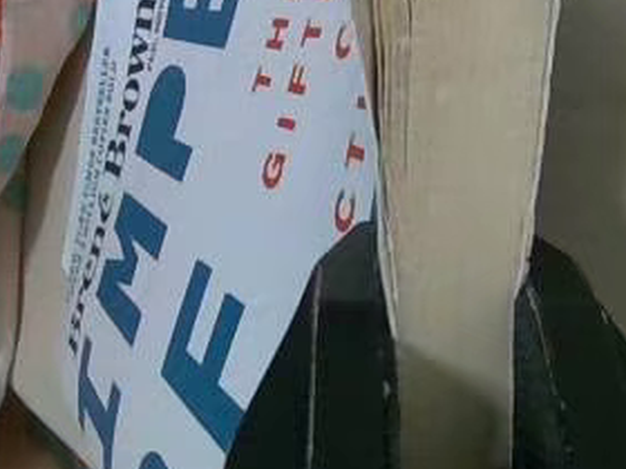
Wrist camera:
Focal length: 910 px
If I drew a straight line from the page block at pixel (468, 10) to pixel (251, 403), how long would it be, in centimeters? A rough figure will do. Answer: 4
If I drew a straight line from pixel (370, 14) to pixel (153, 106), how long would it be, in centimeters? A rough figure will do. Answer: 14
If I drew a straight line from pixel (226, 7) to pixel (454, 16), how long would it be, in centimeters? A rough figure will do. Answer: 11
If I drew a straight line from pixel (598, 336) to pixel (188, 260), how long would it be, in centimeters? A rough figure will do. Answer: 11
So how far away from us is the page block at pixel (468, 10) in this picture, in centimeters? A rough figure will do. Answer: 8
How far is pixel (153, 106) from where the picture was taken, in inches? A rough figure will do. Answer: 8
